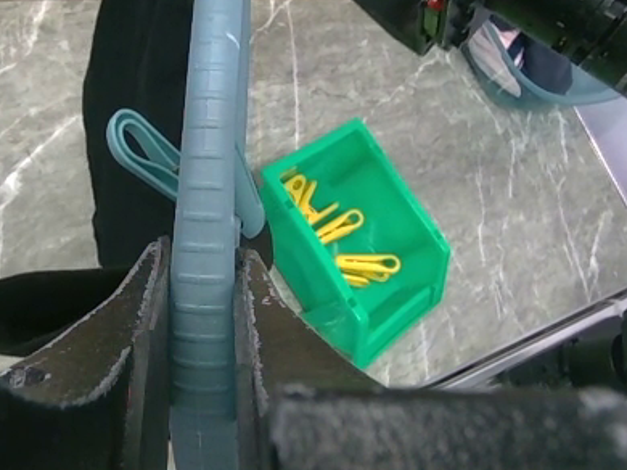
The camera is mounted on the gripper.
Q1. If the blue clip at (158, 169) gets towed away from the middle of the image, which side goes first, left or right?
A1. Left

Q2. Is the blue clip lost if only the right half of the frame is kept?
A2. Yes

